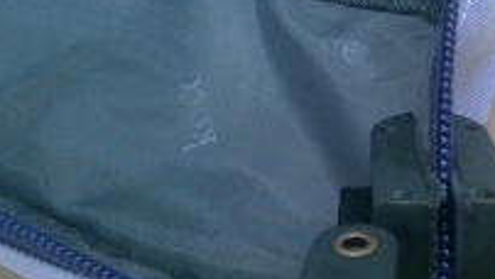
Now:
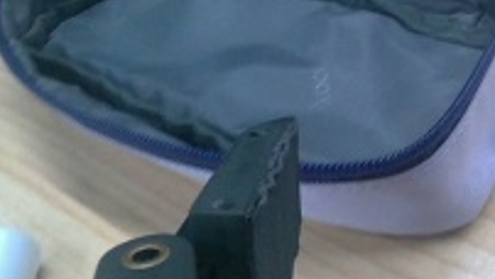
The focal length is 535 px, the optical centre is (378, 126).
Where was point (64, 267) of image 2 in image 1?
out of view
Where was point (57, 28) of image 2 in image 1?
out of view
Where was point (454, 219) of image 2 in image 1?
out of view
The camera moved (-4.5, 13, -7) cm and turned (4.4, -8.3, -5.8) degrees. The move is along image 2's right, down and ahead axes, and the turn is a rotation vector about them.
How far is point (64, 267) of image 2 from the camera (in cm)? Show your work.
Match in image 1: out of view, so can't triangulate
Depth ~ 17.2 cm
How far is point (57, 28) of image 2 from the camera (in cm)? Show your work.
Match in image 1: out of view, so can't triangulate
Depth ~ 24.3 cm
